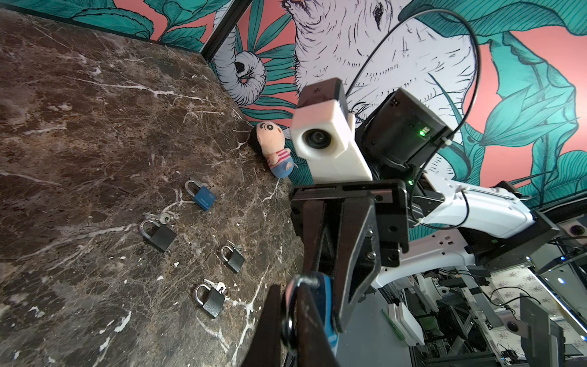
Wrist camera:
[request] How far into the scene is the silver shackle at (301, 281), counting from the camera? In cm, please.
[reply] Approximately 9 cm.
[request] How far away does the surface at (210, 313) sit from the point where this was shot? In cm, please.
[reply] Approximately 31 cm.
[request] depth from camera for the surface at (304, 193)
In cm, please.
[reply] Approximately 19 cm.
